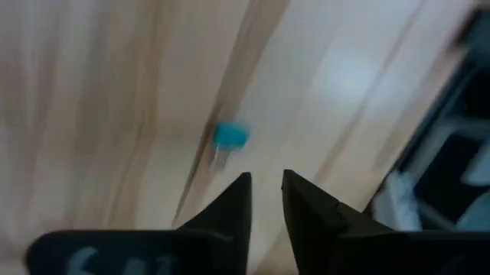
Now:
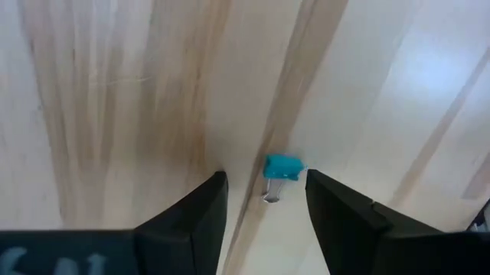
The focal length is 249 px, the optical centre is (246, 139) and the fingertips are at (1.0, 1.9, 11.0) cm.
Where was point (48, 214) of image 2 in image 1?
out of view
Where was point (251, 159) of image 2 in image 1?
[202, 126]
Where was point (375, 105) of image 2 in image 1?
[307, 96]
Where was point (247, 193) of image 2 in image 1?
[196, 158]
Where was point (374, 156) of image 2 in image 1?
[305, 135]
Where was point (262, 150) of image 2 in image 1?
[213, 119]
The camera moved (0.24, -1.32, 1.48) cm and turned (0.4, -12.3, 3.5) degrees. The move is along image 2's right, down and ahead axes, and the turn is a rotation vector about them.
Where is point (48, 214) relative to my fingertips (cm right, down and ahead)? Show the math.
Match in image 1: out of view, so can't triangulate
Depth ≈ 10.0 cm
Right of the camera = (x − centre x) × depth ÷ focal length = (48 − 246) × 10.0 ÷ 249 = -8.0 cm
Down from the camera = (y − centre y) × depth ÷ focal length = (214 − 139) × 10.0 ÷ 249 = 3.0 cm
From the fingertips = (right, down, depth) − fingertips = (-8.0, 3.0, 10.0) − (1.0, 1.9, 11.0) = (-9.0, 1.1, -1.0) cm
Between the fingers? no
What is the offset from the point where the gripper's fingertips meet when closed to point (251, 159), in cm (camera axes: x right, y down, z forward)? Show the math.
Match in image 1: (202, 126)
Lens distortion: small
Without the rotation = (202, 126) rotated by (-0.4, 12.3, -3.5) degrees = (255, 129)
Disparity in y = 129 − 159 = -30 px
Pixels from centre = 129 − 139 = -10 px
Depth = (focal length × move down − pixels from centre × move ahead) ÷ disparity = (249 × (-1.32) − (-10) × 1.48) ÷ (-30) = (-328.68 − (-14.8)) ÷ (-30) = -313.88 ÷ (-30) = 10.5 cm
Right of the camera = (x − centre x) × depth ÷ focal length = (251 − 246) × 10.5 ÷ 249 = 0.2 cm
Down from the camera = (y − centre y) × depth ÷ focal length = (159 − 139) × 10.5 ÷ 249 = 0.8 cm
From the fingertips = (right, down, depth) − fingertips = (0.2, 0.8, 10.5) − (1.0, 1.9, 11.0) = (-0.8, -1.1, -0.5) cm
Between the fingers? maybe
